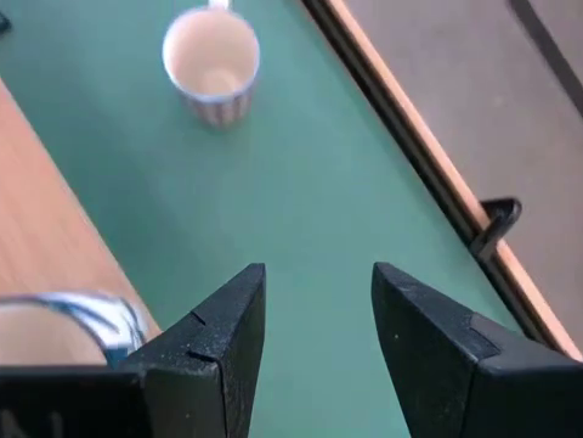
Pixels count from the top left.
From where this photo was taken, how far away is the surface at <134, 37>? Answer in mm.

433mm

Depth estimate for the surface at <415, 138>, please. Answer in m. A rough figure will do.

0.46m

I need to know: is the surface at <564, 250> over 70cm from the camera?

yes

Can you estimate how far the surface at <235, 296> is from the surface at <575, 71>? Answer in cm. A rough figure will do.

181cm

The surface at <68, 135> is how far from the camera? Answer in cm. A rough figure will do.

41cm

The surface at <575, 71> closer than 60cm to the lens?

no

